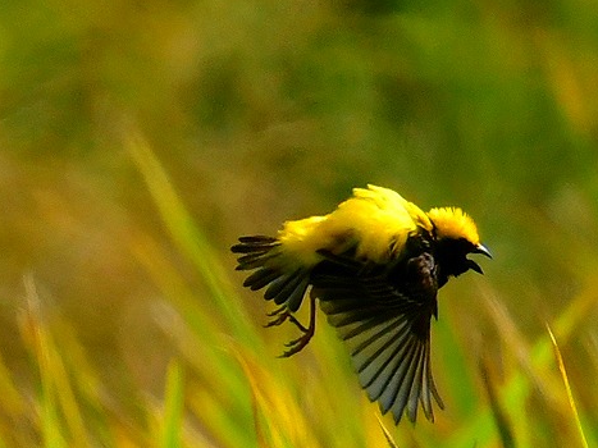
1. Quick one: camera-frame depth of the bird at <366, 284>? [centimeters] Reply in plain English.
About 107.9 centimetres from the camera.
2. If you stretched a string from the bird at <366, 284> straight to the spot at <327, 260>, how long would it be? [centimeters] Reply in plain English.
It comes to 2.2 centimetres.
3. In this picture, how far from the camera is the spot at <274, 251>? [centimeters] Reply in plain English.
About 109.9 centimetres from the camera.
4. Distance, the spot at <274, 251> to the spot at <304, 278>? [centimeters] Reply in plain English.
I get 1.8 centimetres.
